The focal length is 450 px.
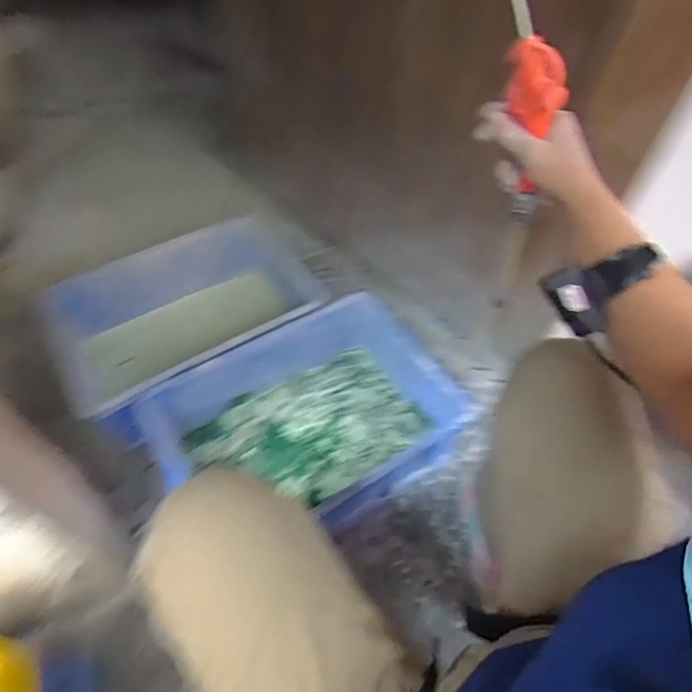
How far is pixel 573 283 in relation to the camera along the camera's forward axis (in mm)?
435

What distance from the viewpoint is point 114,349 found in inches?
41.19

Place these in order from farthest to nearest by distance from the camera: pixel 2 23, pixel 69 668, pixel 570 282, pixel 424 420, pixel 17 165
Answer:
pixel 17 165 > pixel 2 23 > pixel 424 420 > pixel 69 668 > pixel 570 282

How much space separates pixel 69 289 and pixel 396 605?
0.914 m

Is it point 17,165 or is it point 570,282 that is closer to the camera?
point 570,282

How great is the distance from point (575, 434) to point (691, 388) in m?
0.114

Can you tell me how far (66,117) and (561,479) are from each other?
1.741 metres

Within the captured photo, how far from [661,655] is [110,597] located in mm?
743

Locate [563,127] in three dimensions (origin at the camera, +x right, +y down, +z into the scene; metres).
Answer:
(0.205, -0.206, 0.429)

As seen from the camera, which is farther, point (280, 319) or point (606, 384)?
point (280, 319)

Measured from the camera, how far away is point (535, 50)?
1.275 ft

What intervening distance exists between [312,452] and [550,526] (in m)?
0.466

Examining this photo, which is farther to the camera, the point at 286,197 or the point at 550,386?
the point at 286,197

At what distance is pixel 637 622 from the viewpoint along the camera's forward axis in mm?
233

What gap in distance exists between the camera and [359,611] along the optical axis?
41.7cm

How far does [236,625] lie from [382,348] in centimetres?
66.9

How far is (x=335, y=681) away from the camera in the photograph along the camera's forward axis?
0.371m

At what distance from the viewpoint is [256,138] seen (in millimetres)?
1389

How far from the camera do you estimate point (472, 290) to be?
108.5cm

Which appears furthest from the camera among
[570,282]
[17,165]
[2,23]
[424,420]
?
[17,165]

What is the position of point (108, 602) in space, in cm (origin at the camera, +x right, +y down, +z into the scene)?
(-36.1, 39.0, 69.1)

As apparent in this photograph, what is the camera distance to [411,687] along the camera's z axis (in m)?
0.406

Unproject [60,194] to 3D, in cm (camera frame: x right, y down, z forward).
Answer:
(-103.0, -54.6, 163.7)
